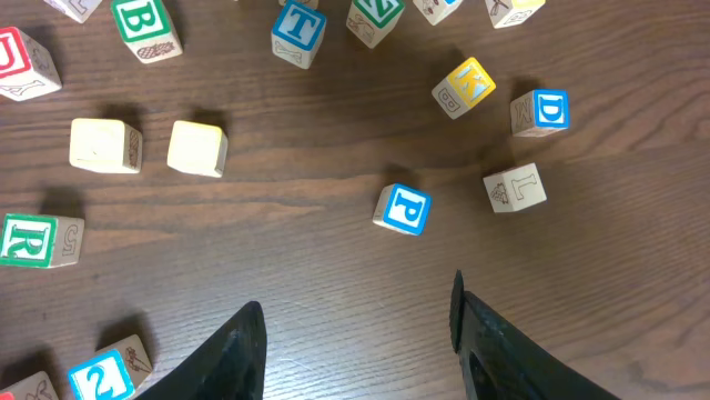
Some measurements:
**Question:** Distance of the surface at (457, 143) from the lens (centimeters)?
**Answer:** 29.6 centimetres

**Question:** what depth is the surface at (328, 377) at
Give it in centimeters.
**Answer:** 26.4 centimetres

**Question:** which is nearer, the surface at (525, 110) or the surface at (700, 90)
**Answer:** the surface at (525, 110)

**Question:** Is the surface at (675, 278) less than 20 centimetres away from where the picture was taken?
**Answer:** no

